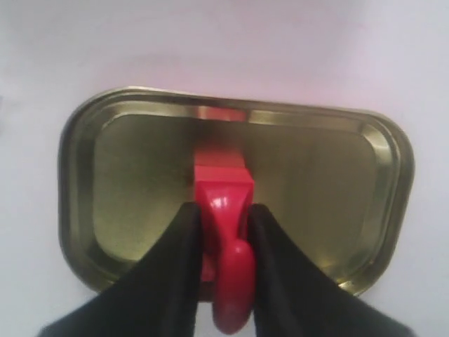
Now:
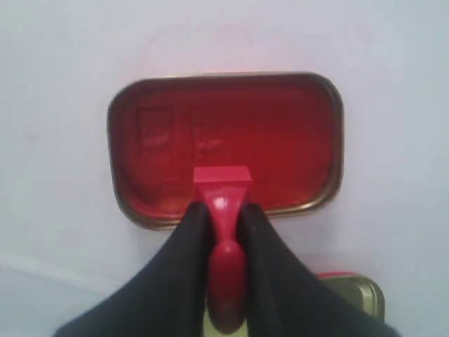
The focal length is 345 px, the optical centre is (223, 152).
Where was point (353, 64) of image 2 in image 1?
out of view
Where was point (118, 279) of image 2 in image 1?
out of view
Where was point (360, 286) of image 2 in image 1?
[368, 127]
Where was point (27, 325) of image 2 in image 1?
out of view
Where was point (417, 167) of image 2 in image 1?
out of view
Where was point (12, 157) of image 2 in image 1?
out of view
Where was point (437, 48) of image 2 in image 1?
out of view
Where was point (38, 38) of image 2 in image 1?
out of view
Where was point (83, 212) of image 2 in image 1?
out of view
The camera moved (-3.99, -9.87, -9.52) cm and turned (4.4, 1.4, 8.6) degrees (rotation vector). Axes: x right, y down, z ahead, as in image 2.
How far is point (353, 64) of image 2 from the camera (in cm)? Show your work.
Match in image 1: out of view, so can't triangulate
Depth ≈ 22.0 cm
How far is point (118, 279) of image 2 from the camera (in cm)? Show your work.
Match in image 1: out of view, so can't triangulate
Depth ≈ 21.4 cm
